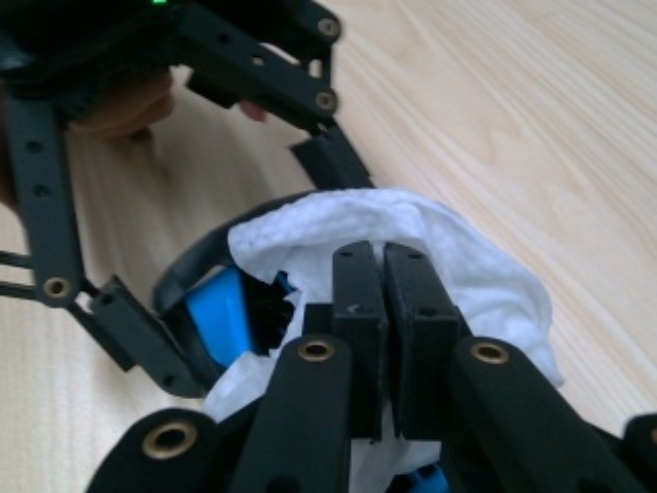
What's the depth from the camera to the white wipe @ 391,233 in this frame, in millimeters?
89 mm or so.
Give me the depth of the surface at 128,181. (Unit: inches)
It's about 7.5 in away.
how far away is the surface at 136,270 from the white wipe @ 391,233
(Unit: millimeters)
115 mm
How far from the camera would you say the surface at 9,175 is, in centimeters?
Approximately 11.8 cm.
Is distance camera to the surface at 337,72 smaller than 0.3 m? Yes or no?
Yes.
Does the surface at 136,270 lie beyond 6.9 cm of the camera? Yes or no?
Yes.
